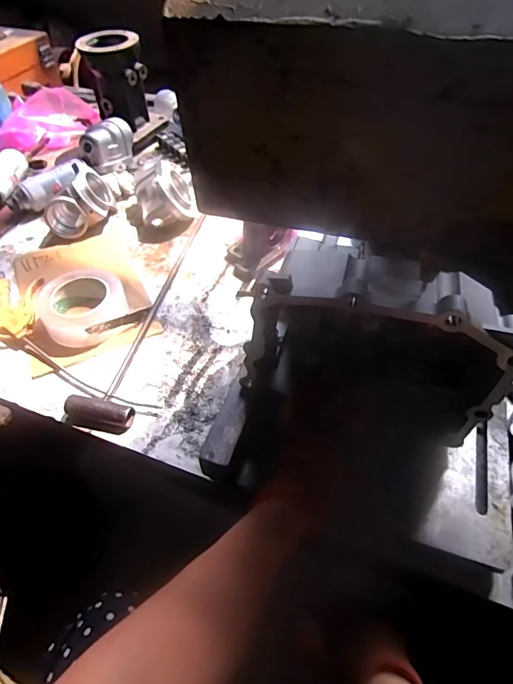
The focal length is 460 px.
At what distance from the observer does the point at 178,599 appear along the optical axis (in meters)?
0.32

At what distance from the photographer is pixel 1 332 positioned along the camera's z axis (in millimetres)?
649

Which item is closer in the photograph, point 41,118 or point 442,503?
point 442,503

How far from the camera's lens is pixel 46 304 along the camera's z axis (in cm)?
66.2

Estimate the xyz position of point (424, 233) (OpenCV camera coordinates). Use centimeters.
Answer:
(9.1, -5.9, 24.6)

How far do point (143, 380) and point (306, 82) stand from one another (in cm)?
47.6

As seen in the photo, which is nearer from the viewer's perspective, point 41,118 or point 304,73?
point 304,73

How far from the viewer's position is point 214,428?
478 mm

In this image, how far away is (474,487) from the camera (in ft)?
1.56

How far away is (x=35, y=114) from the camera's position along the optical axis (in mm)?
1024

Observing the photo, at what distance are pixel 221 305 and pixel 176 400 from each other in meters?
0.17

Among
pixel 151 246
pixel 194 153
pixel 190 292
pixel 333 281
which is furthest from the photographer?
pixel 151 246

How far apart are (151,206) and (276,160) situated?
0.62 meters

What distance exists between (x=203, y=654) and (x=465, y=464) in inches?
12.84

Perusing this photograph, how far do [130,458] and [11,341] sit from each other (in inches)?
21.14

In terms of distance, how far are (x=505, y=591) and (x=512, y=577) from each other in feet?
0.05

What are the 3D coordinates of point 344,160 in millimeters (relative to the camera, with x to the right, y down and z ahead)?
(43, -90, 222)

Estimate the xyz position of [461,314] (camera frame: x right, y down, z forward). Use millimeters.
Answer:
(160, -22, 359)

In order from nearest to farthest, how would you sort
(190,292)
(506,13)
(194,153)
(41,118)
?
(506,13)
(194,153)
(190,292)
(41,118)

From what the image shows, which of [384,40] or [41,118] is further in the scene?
[41,118]

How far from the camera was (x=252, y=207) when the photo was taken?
26.2 centimetres

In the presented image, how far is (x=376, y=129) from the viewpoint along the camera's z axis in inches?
8.05

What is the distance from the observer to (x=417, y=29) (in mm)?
170
